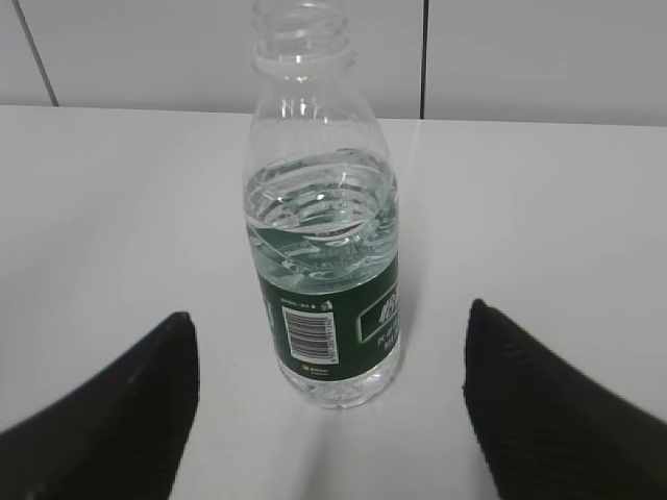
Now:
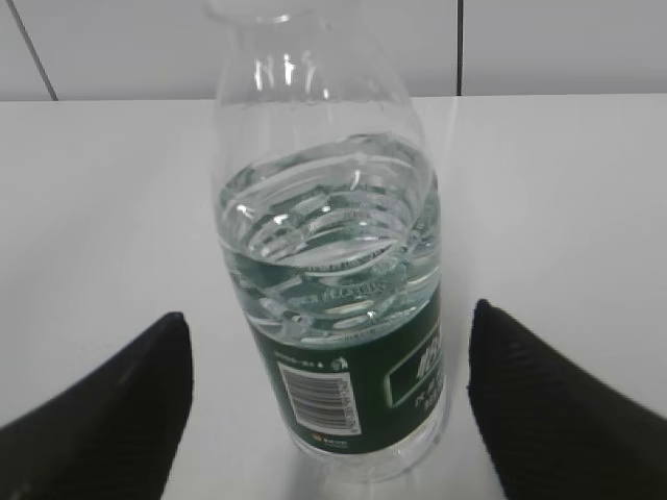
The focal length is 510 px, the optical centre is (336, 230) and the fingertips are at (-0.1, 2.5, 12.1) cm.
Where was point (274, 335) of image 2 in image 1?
[279, 284]
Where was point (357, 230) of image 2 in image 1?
[337, 217]
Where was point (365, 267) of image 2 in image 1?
[345, 236]
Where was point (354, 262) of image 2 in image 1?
[338, 231]
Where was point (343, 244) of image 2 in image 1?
[327, 224]
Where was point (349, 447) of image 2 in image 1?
[329, 374]
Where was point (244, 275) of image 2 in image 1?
[261, 238]
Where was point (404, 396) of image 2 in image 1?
[370, 335]
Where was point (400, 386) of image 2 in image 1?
[367, 327]
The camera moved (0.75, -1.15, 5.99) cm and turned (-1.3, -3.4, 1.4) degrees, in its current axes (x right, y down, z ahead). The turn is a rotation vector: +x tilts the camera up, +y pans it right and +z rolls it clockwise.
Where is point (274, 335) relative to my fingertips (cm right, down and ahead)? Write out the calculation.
In image 1: (279, 284)
Lens distortion: small
With the camera's turn undone = (279, 284) rotated by (1.3, 3.4, -1.4) degrees = (311, 273)
Disparity in y = 273 - 335 = -62 px
Pixels from centre = 273 - 230 = 43 px
Depth = (focal length · move down - pixels from centre · move ahead) / disparity = (510 · (-1.15) - 43 · 5.99) / (-62) = (-586.5 - 257.57) / (-62) = -844.07 / (-62) = 13.6 cm
Right of the camera = (x - centre x) · depth / focal length = (274 - 336) · 13.6 / 510 = -1.7 cm
Down from the camera = (y - centre y) · depth / focal length = (335 - 230) · 13.6 / 510 = 2.8 cm
Offset = (right, down, depth) - fingertips = (-1.7, 2.8, 13.6) - (-0.1, 2.5, 12.1) = (-1.6, 0.3, 1.5) cm
Between the fingers? maybe
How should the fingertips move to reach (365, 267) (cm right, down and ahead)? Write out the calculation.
In image 1: (345, 236)
Lens distortion: small
With the camera's turn undone = (345, 236) rotated by (1.3, 3.4, -1.4) degrees = (375, 224)
Disparity in y = 224 - 267 = -43 px
Pixels from centre = 224 - 230 = -6 px
Depth = (focal length · move down - pixels from centre · move ahead) / disparity = (510 · (-1.15) - (-6) · 5.99) / (-43) = (-586.5 - (-35.94)) / (-43) = -550.56 / (-43) = 12.8 cm
Right of the camera = (x - centre x) · depth / focal length = (365 - 336) · 12.8 / 510 = 0.7 cm
Down from the camera = (y - centre y) · depth / focal length = (267 - 230) · 12.8 / 510 = 0.9 cm
Offset = (right, down, depth) - fingertips = (0.7, 0.9, 12.8) - (-0.1, 2.5, 12.1) = (0.8, -1.6, 0.7) cm
Between the fingers? maybe
